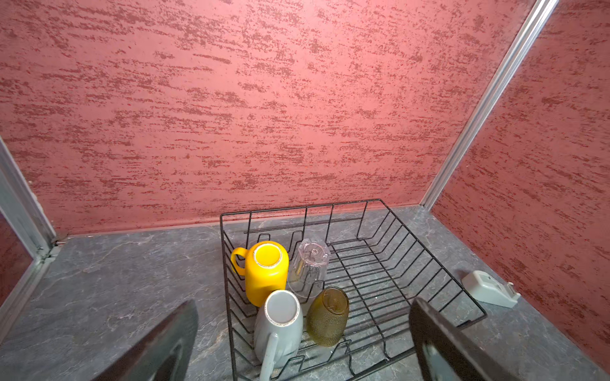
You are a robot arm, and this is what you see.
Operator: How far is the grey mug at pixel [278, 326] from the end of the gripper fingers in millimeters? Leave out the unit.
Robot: 237
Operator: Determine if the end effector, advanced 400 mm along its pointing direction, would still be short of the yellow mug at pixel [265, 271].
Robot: No.
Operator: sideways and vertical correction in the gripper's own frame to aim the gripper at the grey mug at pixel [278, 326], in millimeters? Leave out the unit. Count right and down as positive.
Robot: [-33, 202]
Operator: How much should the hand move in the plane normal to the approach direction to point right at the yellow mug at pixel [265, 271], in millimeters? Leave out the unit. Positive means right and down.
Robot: [-63, 195]
